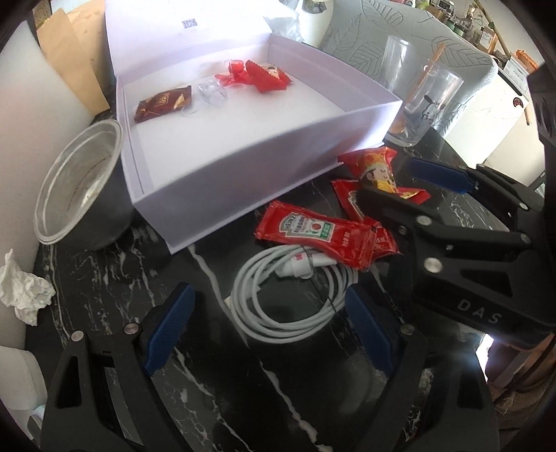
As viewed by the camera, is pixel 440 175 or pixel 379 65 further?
pixel 379 65

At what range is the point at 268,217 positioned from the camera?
144mm

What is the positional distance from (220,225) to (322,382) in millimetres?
124

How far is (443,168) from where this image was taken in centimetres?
11.4

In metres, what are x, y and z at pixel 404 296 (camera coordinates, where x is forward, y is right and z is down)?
(0.128, 0.098, 0.054)

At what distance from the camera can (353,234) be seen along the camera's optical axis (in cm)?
13.1

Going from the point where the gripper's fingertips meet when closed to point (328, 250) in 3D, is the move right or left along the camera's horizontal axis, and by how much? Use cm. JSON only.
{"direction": "right", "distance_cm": 3.5}

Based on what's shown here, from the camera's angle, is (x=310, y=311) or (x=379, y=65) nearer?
(x=310, y=311)

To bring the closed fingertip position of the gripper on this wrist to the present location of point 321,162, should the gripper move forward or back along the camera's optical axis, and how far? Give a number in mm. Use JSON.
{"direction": "forward", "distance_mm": 27}

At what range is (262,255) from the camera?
5.08 inches

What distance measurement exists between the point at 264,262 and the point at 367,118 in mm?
130

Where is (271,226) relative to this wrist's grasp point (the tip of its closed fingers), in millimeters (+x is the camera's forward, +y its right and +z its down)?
(7, 1, -33)

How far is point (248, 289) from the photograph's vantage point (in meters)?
0.12

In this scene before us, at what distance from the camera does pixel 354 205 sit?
148 mm

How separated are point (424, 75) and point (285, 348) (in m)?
0.25

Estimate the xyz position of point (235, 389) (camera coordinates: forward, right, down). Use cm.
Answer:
(9.8, -2.1, 9.9)

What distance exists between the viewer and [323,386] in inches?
3.97

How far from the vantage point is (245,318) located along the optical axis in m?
0.11

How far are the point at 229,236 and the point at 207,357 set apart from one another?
0.08 meters

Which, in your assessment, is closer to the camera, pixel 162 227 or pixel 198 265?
pixel 162 227

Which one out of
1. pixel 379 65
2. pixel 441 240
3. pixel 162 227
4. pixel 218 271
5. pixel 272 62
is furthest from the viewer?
pixel 379 65

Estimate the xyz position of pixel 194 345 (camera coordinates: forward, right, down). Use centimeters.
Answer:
(10.9, -4.7, 7.4)

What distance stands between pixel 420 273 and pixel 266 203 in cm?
11.4

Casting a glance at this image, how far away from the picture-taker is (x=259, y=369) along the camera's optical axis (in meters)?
0.10

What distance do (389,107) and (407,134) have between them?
0.195 ft

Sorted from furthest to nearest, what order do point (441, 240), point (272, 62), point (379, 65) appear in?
1. point (379, 65)
2. point (272, 62)
3. point (441, 240)

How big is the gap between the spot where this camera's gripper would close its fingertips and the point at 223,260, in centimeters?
3.2
